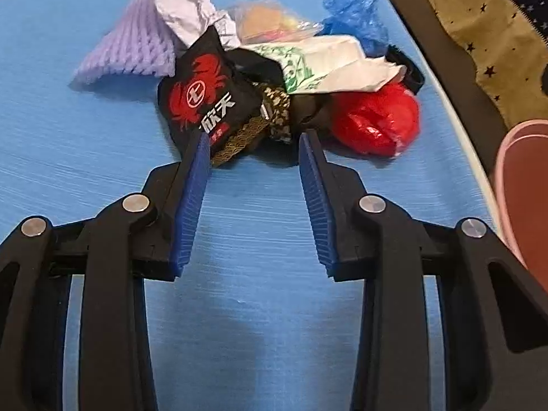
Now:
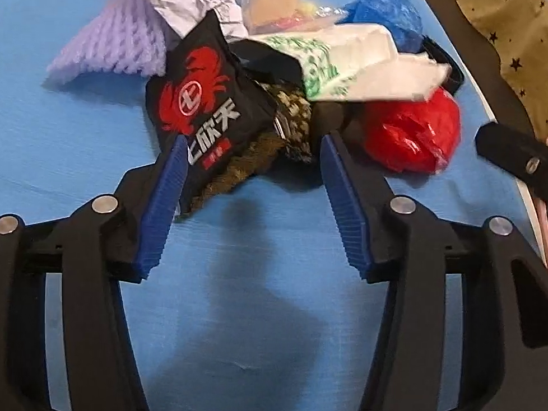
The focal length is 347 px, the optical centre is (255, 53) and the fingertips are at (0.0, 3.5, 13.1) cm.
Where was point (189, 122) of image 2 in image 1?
[195, 112]
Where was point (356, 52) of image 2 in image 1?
[328, 57]
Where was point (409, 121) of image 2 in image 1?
[371, 111]
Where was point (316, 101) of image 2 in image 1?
[293, 94]
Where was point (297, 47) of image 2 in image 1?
[279, 53]
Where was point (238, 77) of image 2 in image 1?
[234, 76]
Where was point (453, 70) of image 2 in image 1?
[413, 73]
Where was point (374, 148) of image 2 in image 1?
[341, 132]
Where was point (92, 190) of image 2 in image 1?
[108, 181]
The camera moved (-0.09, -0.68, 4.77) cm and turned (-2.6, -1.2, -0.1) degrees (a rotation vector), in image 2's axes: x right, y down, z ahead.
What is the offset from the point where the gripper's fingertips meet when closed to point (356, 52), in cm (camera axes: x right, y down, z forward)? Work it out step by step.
Same point in image 1: (328, 57)
Lens distortion: too large to triangulate
Depth ≈ 18.0 cm
Right of the camera ≈ 5.4 cm
Down from the camera ≈ 0.0 cm
From the fingertips = (right, down, depth) - fingertips = (5.4, 0.0, 18.0) - (0.0, 3.5, 13.1) = (5.4, -3.5, 4.9) cm
If I closed now, would that point be between the fingertips? no
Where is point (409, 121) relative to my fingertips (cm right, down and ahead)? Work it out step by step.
Same point in image 1: (371, 111)
Lens distortion: too large to triangulate
Depth ≈ 16.6 cm
Right of the camera ≈ 8.0 cm
Down from the camera ≈ 3.6 cm
From the fingertips = (right, down, depth) - fingertips = (8.0, 3.6, 16.6) - (0.0, 3.5, 13.1) = (8.0, 0.1, 3.5) cm
If I closed now, would that point be between the fingertips? no
